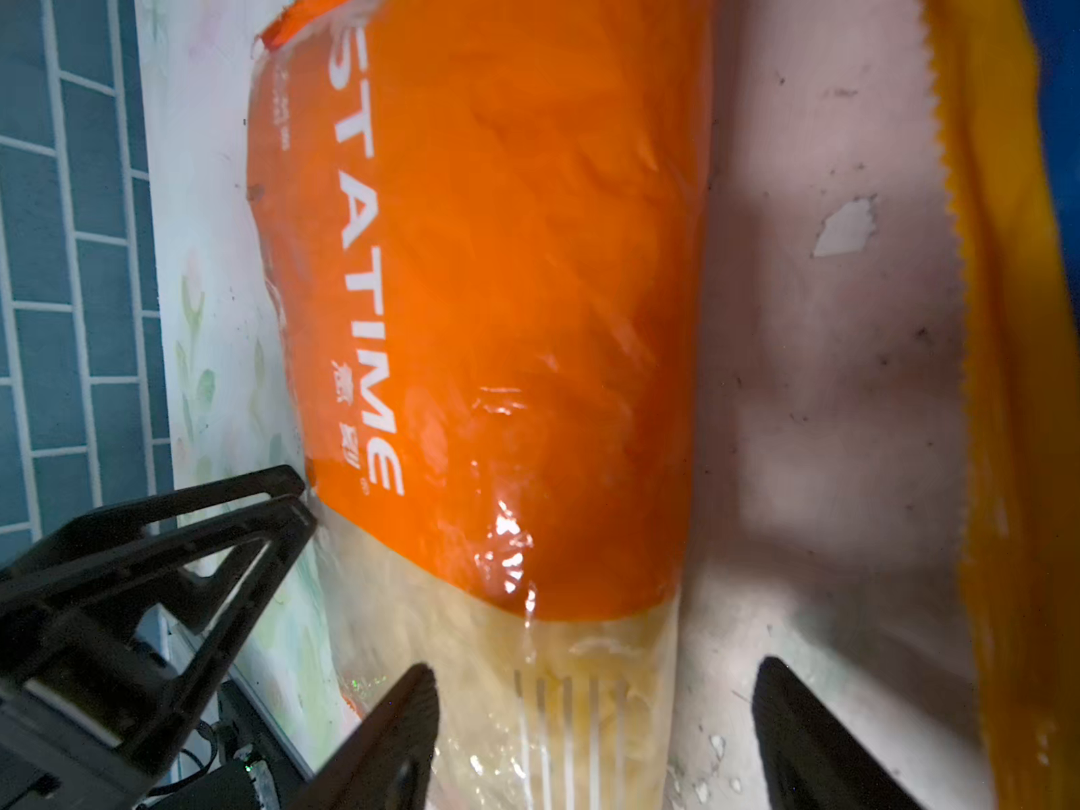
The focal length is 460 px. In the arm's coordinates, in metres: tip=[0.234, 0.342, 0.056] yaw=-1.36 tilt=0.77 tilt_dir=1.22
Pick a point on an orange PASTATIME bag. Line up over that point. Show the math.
Orange PASTATIME bag: at (480, 147)
Spot straight below the gripper: (678, 605)
Error right in the image ≈ -0.014 m
Error up in the image ≈ 0.098 m
Image right, in the arm's axes = (cos(yaw), sin(yaw)) = (cos(-1.36), sin(-1.36)) = (0.209, -0.978)
Image up, in the arm's axes = (-sin(yaw), cos(yaw)) = (0.978, 0.209)
Move = error right × image right + error up × image up = -0.014 × (0.209, -0.978) + 0.098 × (0.978, 0.209) = (0.093, 0.034) m
Goal = tip + move = (0.234, 0.342) + (0.093, 0.034) = (0.327, 0.376) m
Distance to move = √(0.093² + 0.034²) = 0.099 m
Lined up to begin with (within 0.02 m)? 0.099 ≥ 0.02, so no
